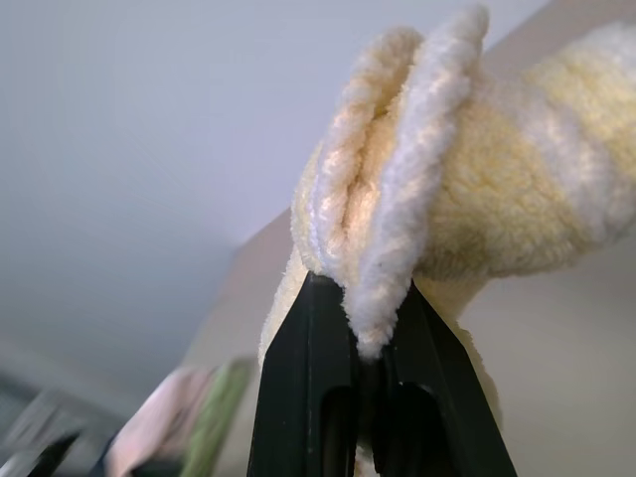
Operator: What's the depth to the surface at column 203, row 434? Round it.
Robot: 48 cm
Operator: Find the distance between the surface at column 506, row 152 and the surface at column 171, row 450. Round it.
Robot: 51 cm
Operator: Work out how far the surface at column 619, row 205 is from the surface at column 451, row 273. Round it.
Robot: 3 cm
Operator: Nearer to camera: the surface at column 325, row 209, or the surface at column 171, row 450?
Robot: the surface at column 325, row 209
